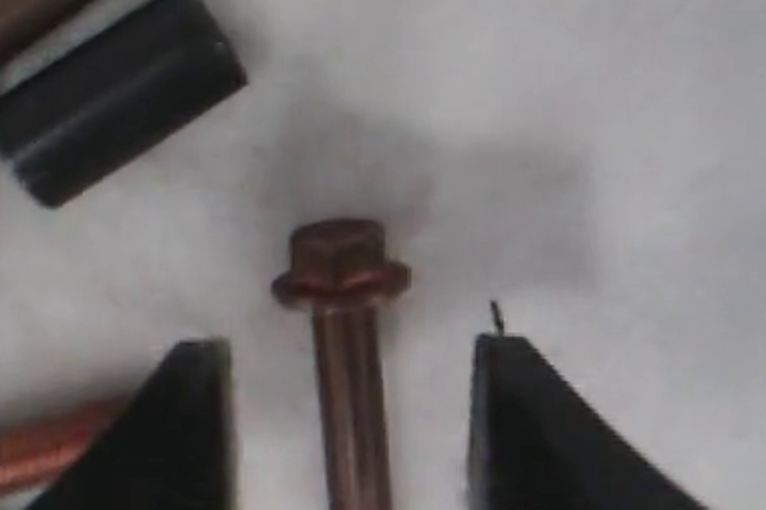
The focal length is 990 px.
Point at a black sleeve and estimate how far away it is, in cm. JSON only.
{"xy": [113, 93], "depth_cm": 13.3}
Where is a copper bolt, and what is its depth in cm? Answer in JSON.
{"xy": [351, 432], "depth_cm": 14.4}
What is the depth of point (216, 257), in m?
0.150
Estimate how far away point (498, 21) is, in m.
0.153
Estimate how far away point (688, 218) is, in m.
0.157
